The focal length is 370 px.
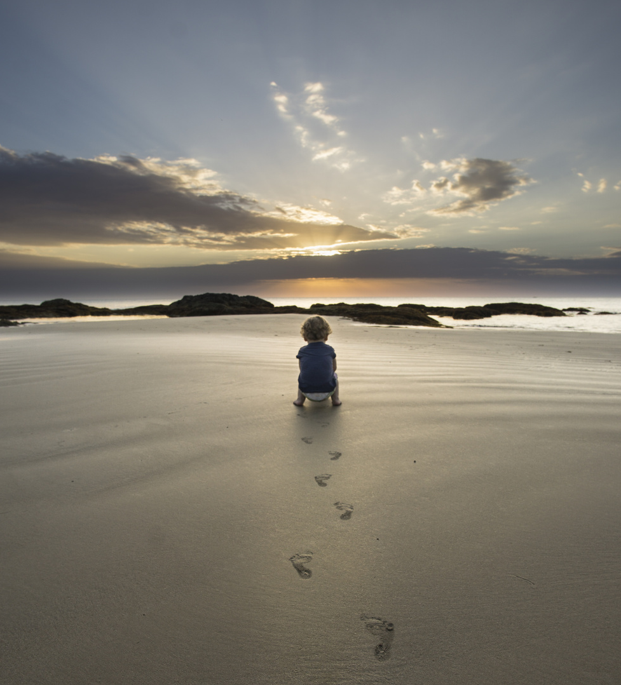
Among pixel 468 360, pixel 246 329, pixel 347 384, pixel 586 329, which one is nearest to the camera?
pixel 347 384

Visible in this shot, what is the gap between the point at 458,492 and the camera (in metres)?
1.82

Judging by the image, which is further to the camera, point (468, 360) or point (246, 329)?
point (246, 329)

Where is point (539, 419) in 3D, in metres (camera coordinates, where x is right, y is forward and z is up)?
(1.77, 2.83, -0.60)

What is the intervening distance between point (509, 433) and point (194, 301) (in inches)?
793

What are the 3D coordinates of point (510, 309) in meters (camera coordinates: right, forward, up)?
(13.63, 25.11, 2.26)

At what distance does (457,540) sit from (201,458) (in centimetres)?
143

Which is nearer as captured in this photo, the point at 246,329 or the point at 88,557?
the point at 88,557

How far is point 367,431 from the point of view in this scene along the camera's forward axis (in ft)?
8.59

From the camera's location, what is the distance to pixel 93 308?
19783 millimetres

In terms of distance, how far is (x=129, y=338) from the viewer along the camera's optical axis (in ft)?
26.8

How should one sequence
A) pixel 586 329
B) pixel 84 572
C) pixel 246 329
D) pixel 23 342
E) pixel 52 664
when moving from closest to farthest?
pixel 52 664 < pixel 84 572 < pixel 23 342 < pixel 246 329 < pixel 586 329

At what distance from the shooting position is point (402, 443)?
2.40 m

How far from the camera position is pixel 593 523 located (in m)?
1.57

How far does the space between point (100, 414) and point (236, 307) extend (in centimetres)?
1618

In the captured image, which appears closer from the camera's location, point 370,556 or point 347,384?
point 370,556

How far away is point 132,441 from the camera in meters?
2.42

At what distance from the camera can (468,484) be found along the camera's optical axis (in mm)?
1893

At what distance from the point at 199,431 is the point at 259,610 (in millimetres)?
1581

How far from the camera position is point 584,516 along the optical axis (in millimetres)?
1616

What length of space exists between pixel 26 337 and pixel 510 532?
968cm

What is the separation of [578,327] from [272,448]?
1658 centimetres

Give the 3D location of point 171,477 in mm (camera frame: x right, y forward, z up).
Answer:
(-738, 1957, -721)
